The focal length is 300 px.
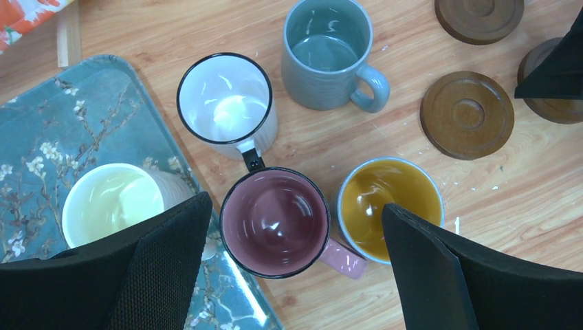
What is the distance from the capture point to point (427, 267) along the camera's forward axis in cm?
9.7

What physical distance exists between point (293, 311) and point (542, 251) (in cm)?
29.5

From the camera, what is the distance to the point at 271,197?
0.335 meters

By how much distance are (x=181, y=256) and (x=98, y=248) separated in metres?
0.036

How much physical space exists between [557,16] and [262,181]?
44.3cm

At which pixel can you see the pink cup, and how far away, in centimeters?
(275, 221), 33.6 centimeters

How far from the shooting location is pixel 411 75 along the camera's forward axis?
374mm

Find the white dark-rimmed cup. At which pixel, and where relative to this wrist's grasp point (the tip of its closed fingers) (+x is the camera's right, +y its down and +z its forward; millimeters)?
[224, 106], offset (-81, -88, 187)

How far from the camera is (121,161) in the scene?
0.355m

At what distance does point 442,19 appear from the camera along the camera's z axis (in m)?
0.379

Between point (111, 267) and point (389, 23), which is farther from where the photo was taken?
point (389, 23)

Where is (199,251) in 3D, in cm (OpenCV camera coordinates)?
(-4.4, 3.8, 13.4)

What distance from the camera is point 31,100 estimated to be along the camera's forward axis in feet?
1.186

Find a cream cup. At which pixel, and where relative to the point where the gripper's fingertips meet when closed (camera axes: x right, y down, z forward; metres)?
(111,202), offset (-0.197, 0.018, 0.164)

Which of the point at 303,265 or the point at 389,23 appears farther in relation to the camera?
the point at 389,23

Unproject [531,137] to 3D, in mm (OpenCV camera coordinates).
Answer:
(288, -37, 359)

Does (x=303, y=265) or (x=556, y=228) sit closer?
(x=303, y=265)

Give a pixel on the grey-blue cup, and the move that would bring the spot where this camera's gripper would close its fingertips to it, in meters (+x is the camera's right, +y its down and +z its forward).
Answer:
[326,51], offset (0.038, -0.165, 0.224)

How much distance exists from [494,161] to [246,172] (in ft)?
0.983

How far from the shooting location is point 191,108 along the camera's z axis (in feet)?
0.942

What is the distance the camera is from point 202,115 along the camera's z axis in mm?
308
